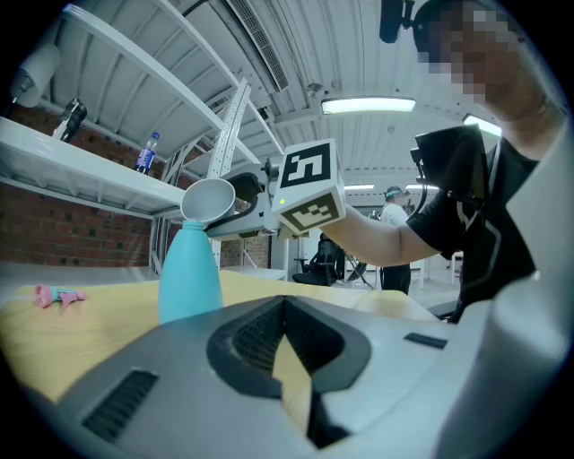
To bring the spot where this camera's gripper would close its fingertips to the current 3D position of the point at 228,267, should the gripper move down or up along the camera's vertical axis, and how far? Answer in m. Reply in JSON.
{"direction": "down", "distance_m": 0.373}

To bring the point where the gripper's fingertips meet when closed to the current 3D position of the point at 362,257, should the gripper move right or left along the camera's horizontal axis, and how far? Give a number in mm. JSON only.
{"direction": "right", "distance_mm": 154}

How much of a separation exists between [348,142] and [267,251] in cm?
262.6

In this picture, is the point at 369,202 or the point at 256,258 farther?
the point at 369,202

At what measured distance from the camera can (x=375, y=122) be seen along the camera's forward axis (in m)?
1.670

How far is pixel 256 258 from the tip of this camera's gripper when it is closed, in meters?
2.067

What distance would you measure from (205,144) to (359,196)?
495.7 cm

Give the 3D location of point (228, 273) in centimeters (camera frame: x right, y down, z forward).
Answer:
(-22.7, 17.5, 49.1)

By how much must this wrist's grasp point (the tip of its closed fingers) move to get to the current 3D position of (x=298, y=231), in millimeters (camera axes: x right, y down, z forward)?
(7, -50, 62)

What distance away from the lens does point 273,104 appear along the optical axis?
157.7 cm

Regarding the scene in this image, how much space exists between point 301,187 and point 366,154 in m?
3.391

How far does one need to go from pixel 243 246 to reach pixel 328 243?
1243mm

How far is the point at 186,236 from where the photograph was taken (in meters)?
0.134

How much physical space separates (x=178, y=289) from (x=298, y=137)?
283.2 cm

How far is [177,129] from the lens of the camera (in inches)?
20.34

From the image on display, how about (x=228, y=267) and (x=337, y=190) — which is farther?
(x=228, y=267)

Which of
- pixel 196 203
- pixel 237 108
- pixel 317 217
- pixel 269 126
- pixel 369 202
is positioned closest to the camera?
pixel 317 217

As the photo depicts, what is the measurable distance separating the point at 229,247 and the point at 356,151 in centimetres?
302.7

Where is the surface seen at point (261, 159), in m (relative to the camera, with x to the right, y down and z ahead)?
(-0.288, -0.811, 1.450)

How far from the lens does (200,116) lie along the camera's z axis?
0.439 meters

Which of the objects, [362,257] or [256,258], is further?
[256,258]

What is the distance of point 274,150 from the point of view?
129.0 centimetres

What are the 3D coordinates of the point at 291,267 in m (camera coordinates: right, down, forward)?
(0.077, 0.641, 2.198)

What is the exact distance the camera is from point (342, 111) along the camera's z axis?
128.8 centimetres

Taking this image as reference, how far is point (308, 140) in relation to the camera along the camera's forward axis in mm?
2335

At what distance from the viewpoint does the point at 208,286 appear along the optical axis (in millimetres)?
136

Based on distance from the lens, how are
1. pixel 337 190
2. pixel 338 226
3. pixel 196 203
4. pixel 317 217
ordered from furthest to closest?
pixel 338 226
pixel 196 203
pixel 317 217
pixel 337 190
